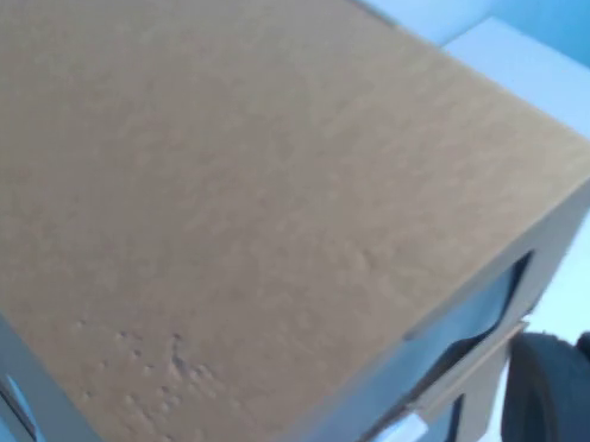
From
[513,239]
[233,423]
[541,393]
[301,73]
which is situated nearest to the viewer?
[541,393]

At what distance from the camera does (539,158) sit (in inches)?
15.32

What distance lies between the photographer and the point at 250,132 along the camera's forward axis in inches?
15.41

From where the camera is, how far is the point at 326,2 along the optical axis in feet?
1.55

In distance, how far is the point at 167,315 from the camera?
0.31m

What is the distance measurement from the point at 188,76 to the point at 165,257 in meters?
0.13

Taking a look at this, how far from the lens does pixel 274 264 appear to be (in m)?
0.34

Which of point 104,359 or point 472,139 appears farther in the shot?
point 472,139

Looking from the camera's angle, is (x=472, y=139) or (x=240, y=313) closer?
(x=240, y=313)

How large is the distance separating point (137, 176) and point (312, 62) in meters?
0.13

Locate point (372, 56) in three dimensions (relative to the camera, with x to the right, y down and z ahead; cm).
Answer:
(4.7, -10.0, 44.1)

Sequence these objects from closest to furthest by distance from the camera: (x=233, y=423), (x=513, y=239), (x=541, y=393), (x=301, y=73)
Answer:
(x=541, y=393)
(x=233, y=423)
(x=513, y=239)
(x=301, y=73)

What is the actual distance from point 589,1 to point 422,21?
0.36 metres

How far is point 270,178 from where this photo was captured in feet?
1.21

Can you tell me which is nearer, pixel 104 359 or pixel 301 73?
pixel 104 359

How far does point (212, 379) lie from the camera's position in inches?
11.59

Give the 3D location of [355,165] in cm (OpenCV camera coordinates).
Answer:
(3.2, -2.9, 37.9)

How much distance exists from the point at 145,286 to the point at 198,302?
0.03 metres

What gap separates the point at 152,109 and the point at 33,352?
0.514ft

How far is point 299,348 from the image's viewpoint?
0.31 meters

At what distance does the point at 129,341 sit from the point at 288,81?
0.19m

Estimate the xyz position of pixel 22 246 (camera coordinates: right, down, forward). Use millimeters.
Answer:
(-126, 12, 334)

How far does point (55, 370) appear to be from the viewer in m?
0.29
